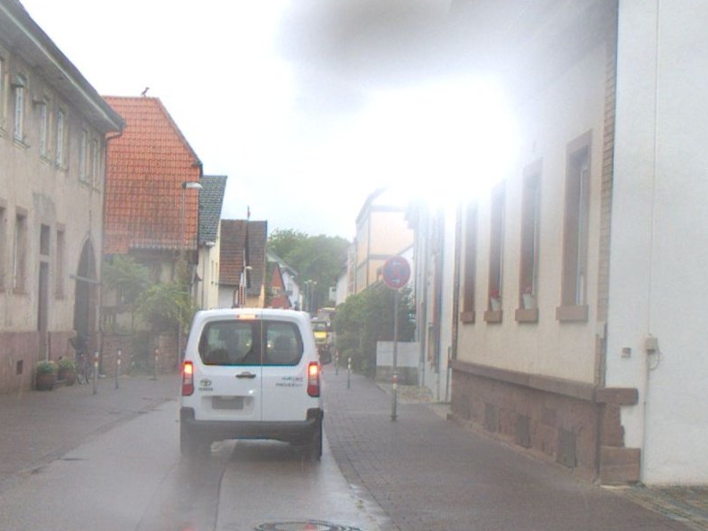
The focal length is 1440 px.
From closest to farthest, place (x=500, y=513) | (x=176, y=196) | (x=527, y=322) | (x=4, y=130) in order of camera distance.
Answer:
(x=500, y=513) < (x=527, y=322) < (x=4, y=130) < (x=176, y=196)

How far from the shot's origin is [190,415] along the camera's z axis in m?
17.1

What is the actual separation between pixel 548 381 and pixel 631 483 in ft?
10.2

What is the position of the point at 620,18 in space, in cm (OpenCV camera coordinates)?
(275, -243, 1534)

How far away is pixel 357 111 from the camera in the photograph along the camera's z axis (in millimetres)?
26492

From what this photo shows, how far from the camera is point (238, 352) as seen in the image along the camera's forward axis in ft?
56.6

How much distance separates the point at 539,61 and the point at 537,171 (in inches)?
55.5

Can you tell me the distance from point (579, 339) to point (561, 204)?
2090 mm

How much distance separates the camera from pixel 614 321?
15317mm

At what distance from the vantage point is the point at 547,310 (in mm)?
18860

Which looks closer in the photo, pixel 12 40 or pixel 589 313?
pixel 589 313

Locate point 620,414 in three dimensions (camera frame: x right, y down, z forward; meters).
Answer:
(2.77, 1.49, 15.26)

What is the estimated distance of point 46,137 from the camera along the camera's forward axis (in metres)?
33.2

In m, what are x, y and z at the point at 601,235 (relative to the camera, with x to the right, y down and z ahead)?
(2.72, -0.31, 16.24)

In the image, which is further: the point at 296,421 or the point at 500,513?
the point at 296,421

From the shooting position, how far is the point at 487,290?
24071mm

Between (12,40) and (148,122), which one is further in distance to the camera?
(148,122)

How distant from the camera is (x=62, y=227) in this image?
3472cm

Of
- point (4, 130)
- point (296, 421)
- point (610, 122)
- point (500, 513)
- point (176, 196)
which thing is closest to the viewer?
point (500, 513)

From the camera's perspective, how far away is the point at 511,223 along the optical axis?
21969 mm

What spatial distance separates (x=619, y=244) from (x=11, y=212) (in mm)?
16335

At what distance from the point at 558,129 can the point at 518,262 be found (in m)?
2.90

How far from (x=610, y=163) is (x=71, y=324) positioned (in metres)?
23.1
